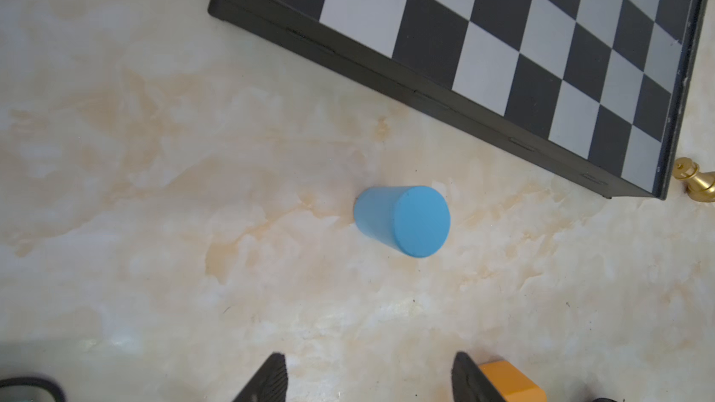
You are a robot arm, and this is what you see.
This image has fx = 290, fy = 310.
(1) The black-framed chessboard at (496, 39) is on the left or the right of the end effector?
Solution: My answer: right.
(2) In the wrist view, how should the gripper be shifted to sit in line with the matte sky-blue cylinder, in centimeters?
Solution: Shift 1.3 cm right and 2.9 cm up.
(3) Quick check: fingertips to the matte sky-blue cylinder, along the approach axis, how far, in centimeters?
Solution: 4.3 cm along the approach axis.
(4) I need the approach-axis distance from the fingertips to the black-framed chessboard. In centimeters, please.
Solution: 11.7 cm ahead.
